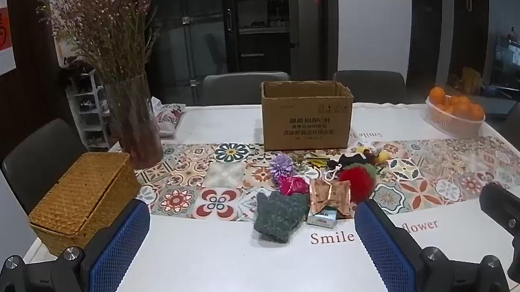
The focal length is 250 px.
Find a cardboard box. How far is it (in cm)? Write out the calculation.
Location: (309, 114)
Opposite edges: (262, 116), (351, 114)
Apparent size = √((351 - 262)² + (116 - 114)²) = 89 px
Physical size ≈ 22.8 cm
Distance = focal length × physical size / apparent size = 250 × 22.8 / 89 = 64.0 cm
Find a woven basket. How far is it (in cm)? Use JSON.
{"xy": [100, 183], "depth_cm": 42.4}
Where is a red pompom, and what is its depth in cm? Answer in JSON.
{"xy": [361, 187], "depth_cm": 45.5}
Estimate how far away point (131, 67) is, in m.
0.52
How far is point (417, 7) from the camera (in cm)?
256.9
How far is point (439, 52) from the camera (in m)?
2.37
